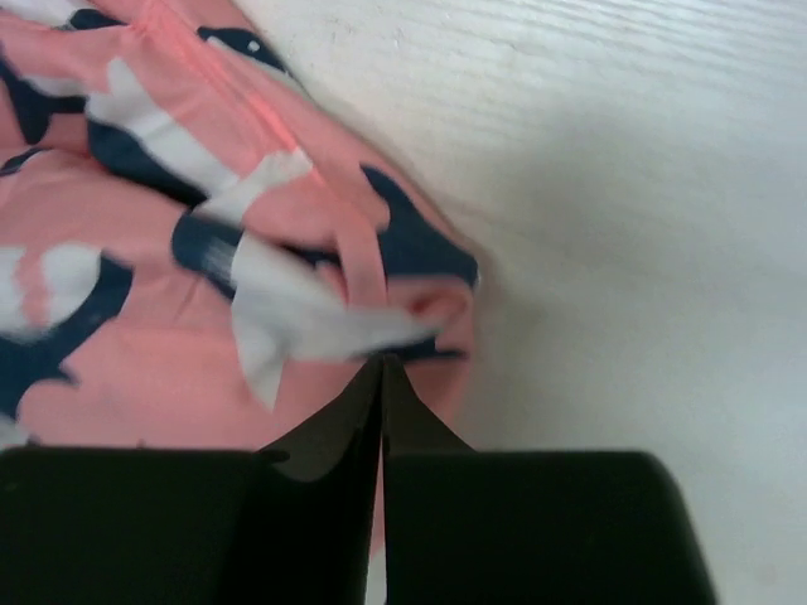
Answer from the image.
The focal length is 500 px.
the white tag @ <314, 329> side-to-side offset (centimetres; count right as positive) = -1.9
